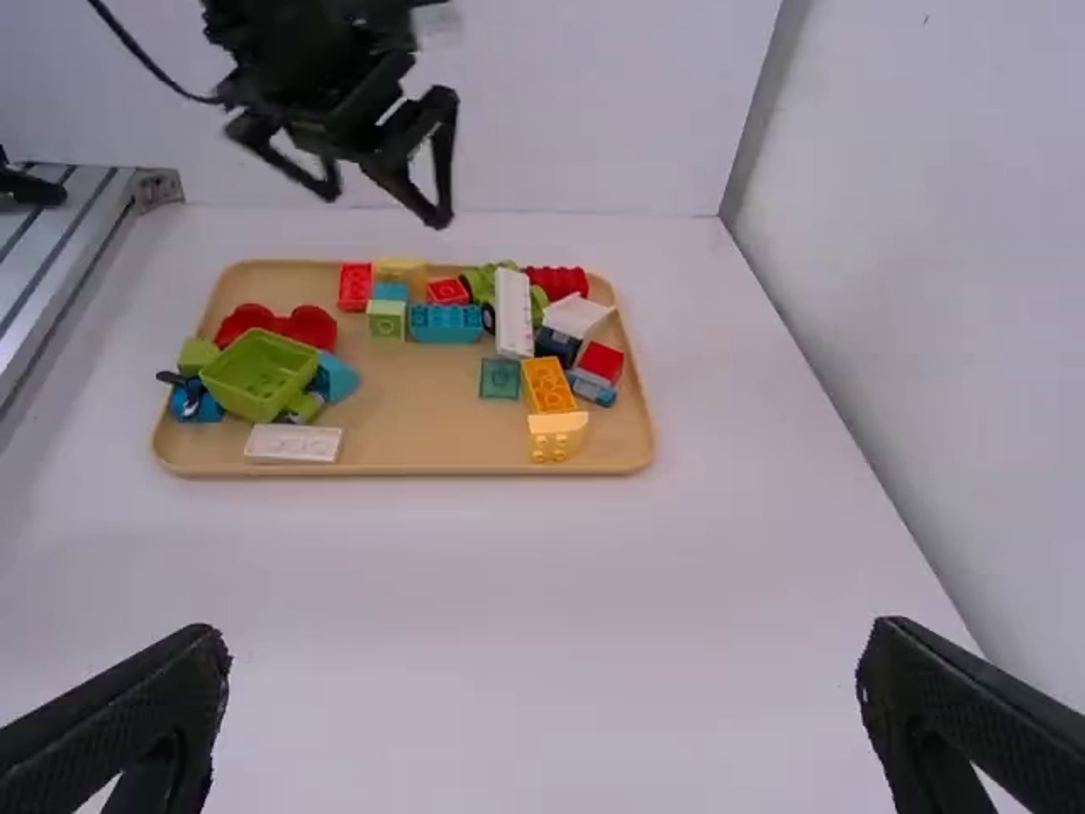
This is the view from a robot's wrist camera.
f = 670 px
(1) Hey, can you tell me if the yellow block at 560,433 is narrower than 9.6 cm? Yes or no?
Solution: yes
(2) Along the camera's axes, how far is it from the yellow block at 560,433 to the wooden tray at 416,419 in each of left/right, up/down and forward/back? [cm] Count right and down and forward as positive.
Solution: (-11.4, -1.0, +3.3)
